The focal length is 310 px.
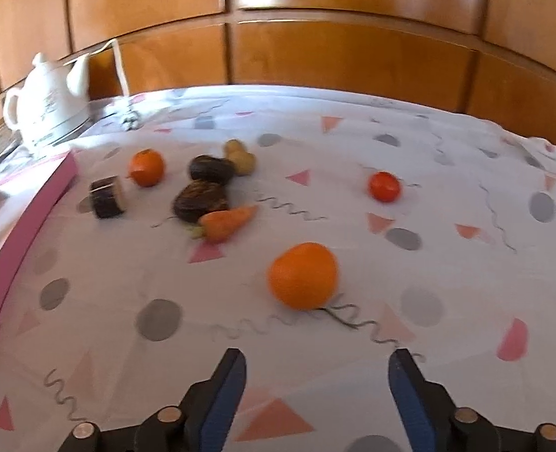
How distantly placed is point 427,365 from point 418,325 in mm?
28

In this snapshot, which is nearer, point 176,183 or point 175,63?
point 176,183

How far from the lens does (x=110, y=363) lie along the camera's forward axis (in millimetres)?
149

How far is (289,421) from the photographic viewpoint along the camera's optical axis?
0.124 m

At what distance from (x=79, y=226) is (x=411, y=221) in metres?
0.305

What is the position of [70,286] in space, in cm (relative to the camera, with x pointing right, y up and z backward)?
(-16.3, -3.9, -19.6)

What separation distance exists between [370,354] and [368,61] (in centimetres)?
43.4

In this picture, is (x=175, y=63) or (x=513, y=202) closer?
(x=513, y=202)

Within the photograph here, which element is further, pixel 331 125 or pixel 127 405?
pixel 331 125

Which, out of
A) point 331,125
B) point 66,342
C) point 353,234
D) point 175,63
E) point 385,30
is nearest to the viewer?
point 66,342

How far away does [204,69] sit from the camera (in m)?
0.485

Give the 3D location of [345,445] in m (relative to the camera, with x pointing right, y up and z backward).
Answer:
(0.029, -0.100, -0.112)

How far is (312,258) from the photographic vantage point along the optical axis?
0.169 metres

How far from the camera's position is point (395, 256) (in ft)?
0.697

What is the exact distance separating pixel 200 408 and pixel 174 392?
0.281 feet

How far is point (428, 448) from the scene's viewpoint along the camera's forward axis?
5.5 cm

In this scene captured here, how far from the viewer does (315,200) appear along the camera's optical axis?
26.9 cm

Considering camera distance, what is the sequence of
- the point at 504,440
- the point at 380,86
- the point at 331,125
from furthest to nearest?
the point at 380,86 > the point at 331,125 > the point at 504,440

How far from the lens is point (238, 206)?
267mm

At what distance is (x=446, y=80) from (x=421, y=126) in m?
0.107

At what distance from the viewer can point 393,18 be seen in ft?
1.201

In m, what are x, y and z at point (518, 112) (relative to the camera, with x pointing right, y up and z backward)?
(0.391, 0.213, -0.378)

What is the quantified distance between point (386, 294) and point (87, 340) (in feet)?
0.650
